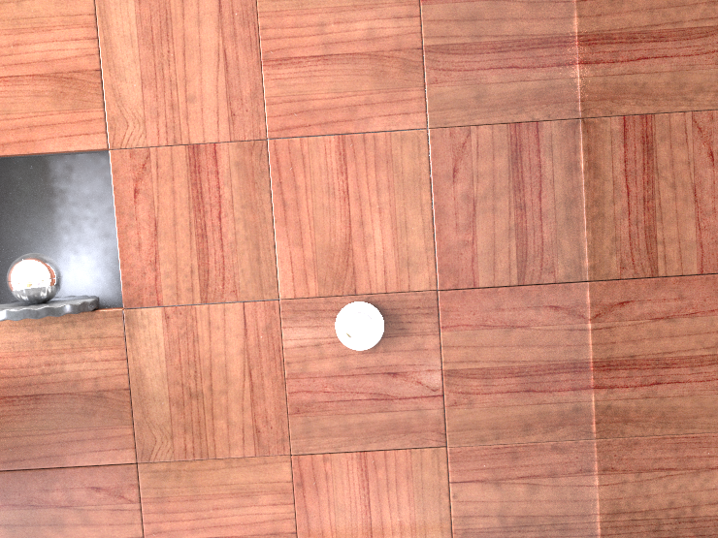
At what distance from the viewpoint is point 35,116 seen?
1.73 metres

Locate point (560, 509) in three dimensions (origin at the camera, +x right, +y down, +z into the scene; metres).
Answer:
(0.40, 0.48, 1.71)

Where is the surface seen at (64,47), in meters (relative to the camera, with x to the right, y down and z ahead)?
(-0.58, -0.43, 1.72)

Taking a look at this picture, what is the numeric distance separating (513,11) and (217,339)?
2.85 ft

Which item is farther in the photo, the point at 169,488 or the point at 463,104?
the point at 169,488

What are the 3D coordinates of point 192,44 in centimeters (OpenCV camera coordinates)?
(-32, -44, 170)

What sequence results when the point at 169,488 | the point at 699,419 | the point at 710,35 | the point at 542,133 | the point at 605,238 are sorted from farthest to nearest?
the point at 169,488, the point at 542,133, the point at 605,238, the point at 699,419, the point at 710,35

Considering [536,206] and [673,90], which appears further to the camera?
[536,206]

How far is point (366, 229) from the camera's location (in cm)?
170

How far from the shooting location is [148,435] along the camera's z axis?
177cm

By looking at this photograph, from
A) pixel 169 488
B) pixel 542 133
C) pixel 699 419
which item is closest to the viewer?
pixel 699 419

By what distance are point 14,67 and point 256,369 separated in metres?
0.76

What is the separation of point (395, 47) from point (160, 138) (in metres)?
0.49

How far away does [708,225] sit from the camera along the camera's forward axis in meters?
0.94

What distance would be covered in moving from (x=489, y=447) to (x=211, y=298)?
632 millimetres

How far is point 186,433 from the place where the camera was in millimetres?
1765

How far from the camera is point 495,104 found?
65.1 inches

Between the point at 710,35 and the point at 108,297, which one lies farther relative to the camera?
the point at 108,297

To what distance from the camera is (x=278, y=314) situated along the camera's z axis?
1.73 meters

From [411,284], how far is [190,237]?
1.48 ft

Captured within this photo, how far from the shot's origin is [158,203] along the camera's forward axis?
1.73 meters

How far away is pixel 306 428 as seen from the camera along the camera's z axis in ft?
5.71

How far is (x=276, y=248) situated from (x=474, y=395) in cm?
49
